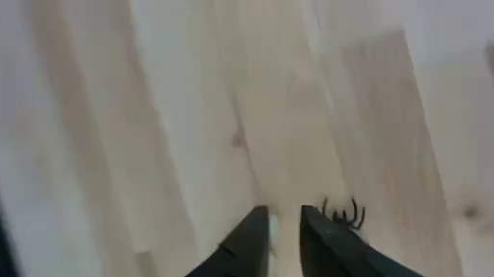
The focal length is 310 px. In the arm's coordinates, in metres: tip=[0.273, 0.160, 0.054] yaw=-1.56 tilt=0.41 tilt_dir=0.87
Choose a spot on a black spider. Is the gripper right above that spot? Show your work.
Black spider: at (350, 221)
Going straight down, the gripper lands at: (314, 196)
Offset right in the image ≈ 0.018 m
Offset up in the image ≈ -0.012 m
Image right, in the arm's axes = (cos(yaw), sin(yaw)) = (cos(-1.56), sin(-1.56)) = (0.011, -1.000)
Image up, in the arm's axes = (-sin(yaw), cos(yaw)) = (1.000, 0.011)
Move = offset right × image right + offset up × image up = 0.018 × (0.011, -1.000) + (-0.012) × (1.000, 0.011) = (-0.012, -0.018) m
Goal = tip + move = (0.273, 0.160) + (-0.012, -0.018) = (0.261, 0.142) m
Distance to move = √((-0.012)² + (-0.018)²) = 0.022 m
Lined up (within 0.02 m)? 0.022 ≥ 0.02, so no
